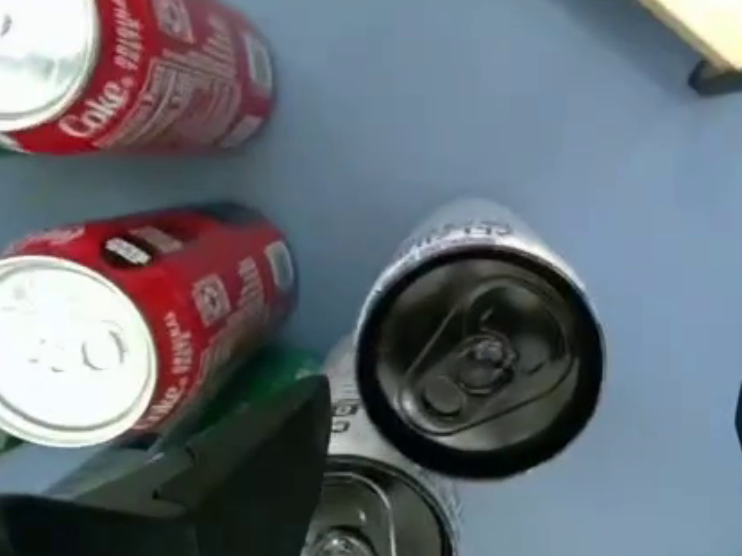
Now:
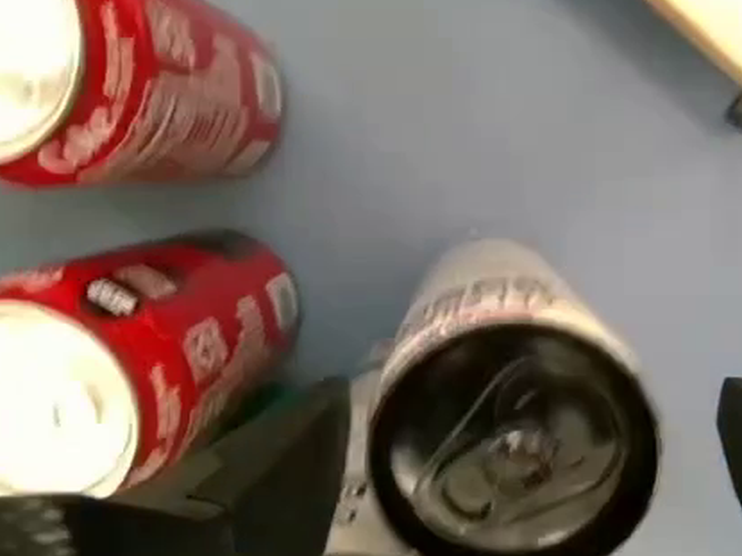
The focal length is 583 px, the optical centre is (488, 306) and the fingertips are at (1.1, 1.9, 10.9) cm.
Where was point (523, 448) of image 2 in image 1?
[488, 357]
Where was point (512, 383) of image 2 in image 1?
[476, 301]
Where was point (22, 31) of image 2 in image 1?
[43, 13]
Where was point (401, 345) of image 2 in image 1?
[382, 274]
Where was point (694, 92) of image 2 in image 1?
[659, 62]
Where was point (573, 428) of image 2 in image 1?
[530, 338]
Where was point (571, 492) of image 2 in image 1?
[531, 395]
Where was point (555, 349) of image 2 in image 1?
[511, 270]
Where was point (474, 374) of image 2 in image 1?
[444, 295]
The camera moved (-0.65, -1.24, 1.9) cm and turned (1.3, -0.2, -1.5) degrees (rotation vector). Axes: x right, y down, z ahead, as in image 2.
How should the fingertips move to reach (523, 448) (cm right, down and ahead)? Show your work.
Same point in image 1: (488, 357)
Lens distortion: small
Corrected for the turn = (488, 357) rotated by (-1.3, 0.2, 1.5) degrees = (489, 370)
Parallax in y = 370 − 448 = -78 px
Pixels from centre = 370 − 306 = 64 px
Depth = (focal length × move down − pixels from centre × move ahead) / parallax = (583 × (-1.24) − 64 × 1.9) / (-78) = (-722.92 − 121.6) / (-78) = -844.52 / (-78) = 10.8 cm
Right of the camera = (x − centre x) × depth / focal length = (523 − 488) × 10.8 / 583 = 0.6 cm
Down from the camera = (y − centre y) × depth / focal length = (448 − 306) × 10.8 / 583 = 2.6 cm
From the fingertips = (right, down, depth) − fingertips = (0.6, 2.6, 10.8) − (1.1, 1.9, 10.9) = (-0.5, 0.7, -0.1) cm
Between the fingers? yes
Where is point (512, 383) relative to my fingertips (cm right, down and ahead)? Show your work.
Same point in image 1: (476, 301)
Lens distortion: small
Corrected for the turn = (476, 301) rotated by (-1.3, 0.2, 1.5) degrees = (478, 314)
Parallax in y = 314 − 383 = -69 px
Pixels from centre = 314 − 306 = 8 px
Depth = (focal length × move down − pixels from centre × move ahead) / parallax = (583 × (-1.24) − 8 × 1.9) / (-69) = (-722.92 − 15.2) / (-69) = -738.12 / (-69) = 10.7 cm
Right of the camera = (x − centre x) × depth / focal length = (512 − 488) × 10.7 / 583 = 0.4 cm
Down from the camera = (y − centre y) × depth / focal length = (383 − 306) × 10.7 / 583 = 1.4 cm
From the fingertips = (right, down, depth) − fingertips = (0.4, 1.4, 10.7) − (1.1, 1.9, 10.9) = (-0.7, -0.5, -0.2) cm
Between the fingers? yes
